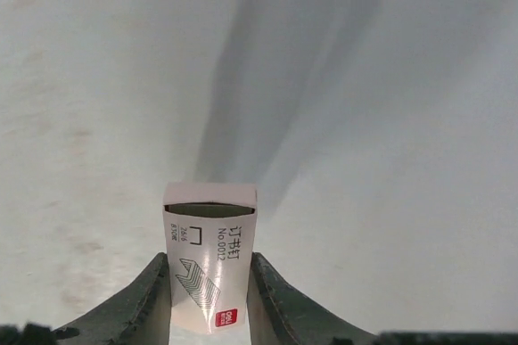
The small white staple box is approximately 2.8 cm in width.
From the viewpoint of this photo, the small white staple box is 12.7 cm away.
A ruler laid along the small white staple box would read about 5.5 cm.
